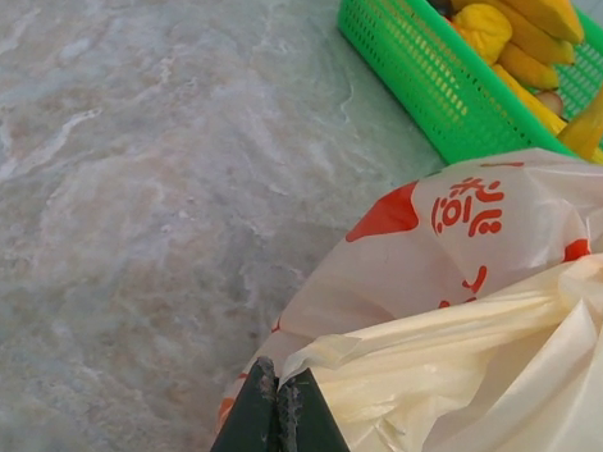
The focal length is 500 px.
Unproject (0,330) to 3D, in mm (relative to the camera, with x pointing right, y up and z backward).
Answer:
(-142, -50, -228)

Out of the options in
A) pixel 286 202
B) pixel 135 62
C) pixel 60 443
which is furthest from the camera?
pixel 135 62

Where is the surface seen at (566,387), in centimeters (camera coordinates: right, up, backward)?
(5.9, -3.6, -11.7)

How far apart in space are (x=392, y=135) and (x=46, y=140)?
28.5 centimetres

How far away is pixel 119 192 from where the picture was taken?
0.994ft

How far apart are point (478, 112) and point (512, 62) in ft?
0.684

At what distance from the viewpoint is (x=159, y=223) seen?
300 millimetres

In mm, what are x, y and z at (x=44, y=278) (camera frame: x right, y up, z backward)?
(-133, -27, -252)

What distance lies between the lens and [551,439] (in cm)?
11.2

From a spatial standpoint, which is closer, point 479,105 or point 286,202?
point 286,202

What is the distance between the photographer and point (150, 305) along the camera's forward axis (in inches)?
10.46

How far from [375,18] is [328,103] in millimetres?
101

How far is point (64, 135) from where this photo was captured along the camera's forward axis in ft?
1.032

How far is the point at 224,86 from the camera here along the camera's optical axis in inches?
16.02

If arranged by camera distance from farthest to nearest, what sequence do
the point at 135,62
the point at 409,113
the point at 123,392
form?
the point at 409,113 > the point at 135,62 > the point at 123,392

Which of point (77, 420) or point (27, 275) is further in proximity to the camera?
point (27, 275)

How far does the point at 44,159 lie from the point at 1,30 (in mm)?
134

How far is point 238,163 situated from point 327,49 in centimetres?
21.1

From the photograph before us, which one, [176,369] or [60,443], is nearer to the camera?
[60,443]

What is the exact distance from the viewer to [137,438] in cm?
22.4

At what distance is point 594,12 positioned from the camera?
2.303ft

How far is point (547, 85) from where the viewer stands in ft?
1.764

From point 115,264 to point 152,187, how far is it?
63mm
